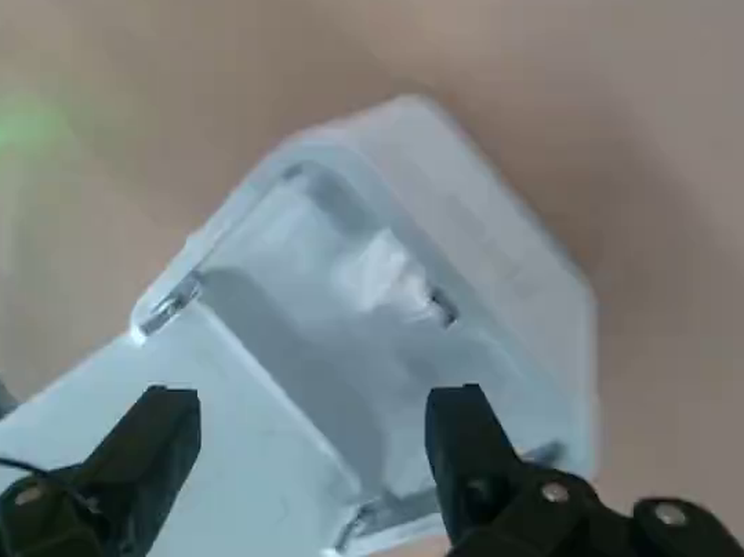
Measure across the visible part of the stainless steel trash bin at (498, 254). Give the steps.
Physical size ≈ 15.5 cm
Edge pixels: (177, 253), (440, 526)
Size in pixels = √((440 - 177)² + (526 - 253)²) = 379 px
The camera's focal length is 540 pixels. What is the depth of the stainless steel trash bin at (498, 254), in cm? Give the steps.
Depth = focal length · physical size / size in pixels = 540 · 15.5 / 379 = 22.1 cm
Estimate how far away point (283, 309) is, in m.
0.254
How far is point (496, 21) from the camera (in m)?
0.242
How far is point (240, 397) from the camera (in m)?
0.245
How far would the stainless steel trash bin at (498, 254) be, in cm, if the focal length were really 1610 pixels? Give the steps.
Depth = focal length · physical size / size in pixels = 1610 · 15.5 / 379 = 65.8 cm
